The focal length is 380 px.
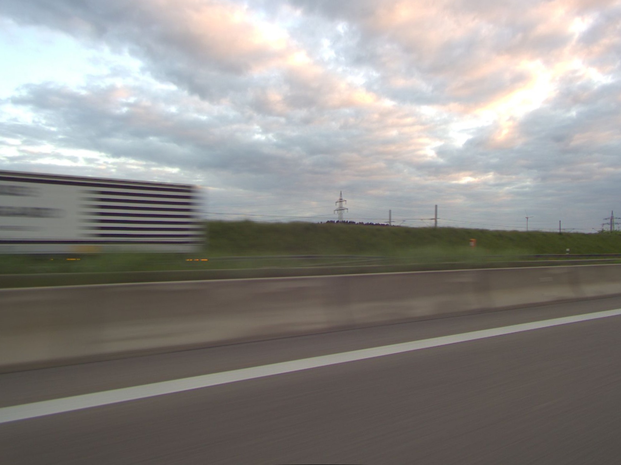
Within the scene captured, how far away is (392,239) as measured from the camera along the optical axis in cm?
3648

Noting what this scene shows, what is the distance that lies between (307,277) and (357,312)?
98 cm

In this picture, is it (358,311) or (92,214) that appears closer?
(358,311)

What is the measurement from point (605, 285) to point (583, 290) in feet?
4.00

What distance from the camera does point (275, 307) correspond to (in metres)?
5.58

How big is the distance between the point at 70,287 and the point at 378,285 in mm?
4492

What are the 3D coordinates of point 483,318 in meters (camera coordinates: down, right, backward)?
(1.55, 3.23, -7.04)

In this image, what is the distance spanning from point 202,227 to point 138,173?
10.9 ft

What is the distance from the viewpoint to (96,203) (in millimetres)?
15204

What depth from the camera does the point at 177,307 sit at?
197 inches

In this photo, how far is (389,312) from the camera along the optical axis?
6.48m

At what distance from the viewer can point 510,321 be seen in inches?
266

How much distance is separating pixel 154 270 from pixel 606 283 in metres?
11.3

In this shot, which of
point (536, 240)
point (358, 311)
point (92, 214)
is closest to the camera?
point (358, 311)

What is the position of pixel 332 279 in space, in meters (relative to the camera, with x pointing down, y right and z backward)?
(0.73, 0.36, -6.12)

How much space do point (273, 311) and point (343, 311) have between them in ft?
3.85

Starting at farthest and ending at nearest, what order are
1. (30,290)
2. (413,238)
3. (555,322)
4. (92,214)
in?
(413,238) → (92,214) → (555,322) → (30,290)

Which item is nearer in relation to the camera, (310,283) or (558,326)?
(310,283)

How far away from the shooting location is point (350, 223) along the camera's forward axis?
120 feet

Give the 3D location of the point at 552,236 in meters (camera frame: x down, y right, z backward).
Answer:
(0.55, 32.89, -50.88)

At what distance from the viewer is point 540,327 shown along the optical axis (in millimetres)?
6378

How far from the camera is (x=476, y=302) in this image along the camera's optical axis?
7.52 m

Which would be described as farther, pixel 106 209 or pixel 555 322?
pixel 106 209
